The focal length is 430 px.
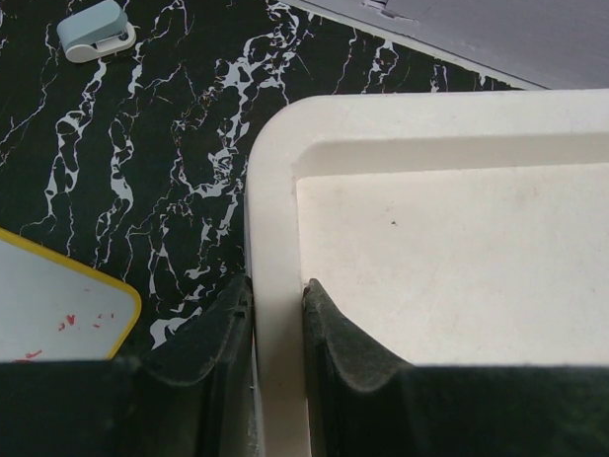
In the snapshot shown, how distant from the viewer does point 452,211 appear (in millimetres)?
174

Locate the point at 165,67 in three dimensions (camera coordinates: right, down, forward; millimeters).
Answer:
(-135, -155, 406)

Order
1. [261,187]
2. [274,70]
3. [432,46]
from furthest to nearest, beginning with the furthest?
1. [432,46]
2. [274,70]
3. [261,187]

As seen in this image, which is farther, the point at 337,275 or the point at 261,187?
the point at 337,275

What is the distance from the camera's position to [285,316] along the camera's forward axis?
0.446 feet

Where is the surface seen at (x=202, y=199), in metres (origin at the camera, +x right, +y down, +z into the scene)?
(-0.095, -0.027, 0.395)

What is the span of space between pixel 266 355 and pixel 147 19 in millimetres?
396

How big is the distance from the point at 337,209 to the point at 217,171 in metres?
0.255

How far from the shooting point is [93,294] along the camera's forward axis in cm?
31.0

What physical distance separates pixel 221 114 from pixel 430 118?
11.80 inches

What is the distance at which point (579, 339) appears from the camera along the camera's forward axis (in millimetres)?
174

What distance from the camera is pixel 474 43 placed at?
0.451 m

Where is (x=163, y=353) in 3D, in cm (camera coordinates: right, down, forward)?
(-2.7, 2.4, 7.8)

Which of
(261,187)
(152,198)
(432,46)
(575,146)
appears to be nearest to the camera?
(261,187)

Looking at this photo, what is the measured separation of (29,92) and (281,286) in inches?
15.02

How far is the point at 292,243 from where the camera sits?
0.454 feet

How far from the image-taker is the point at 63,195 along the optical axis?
1.239ft

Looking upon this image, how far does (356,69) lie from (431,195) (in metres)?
0.299

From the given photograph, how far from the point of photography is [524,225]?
17.6 cm

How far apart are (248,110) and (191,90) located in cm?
5.7

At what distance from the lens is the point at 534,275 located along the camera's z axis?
0.175 meters

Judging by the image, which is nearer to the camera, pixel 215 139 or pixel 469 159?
pixel 469 159

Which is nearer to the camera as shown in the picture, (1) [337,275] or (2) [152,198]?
(1) [337,275]
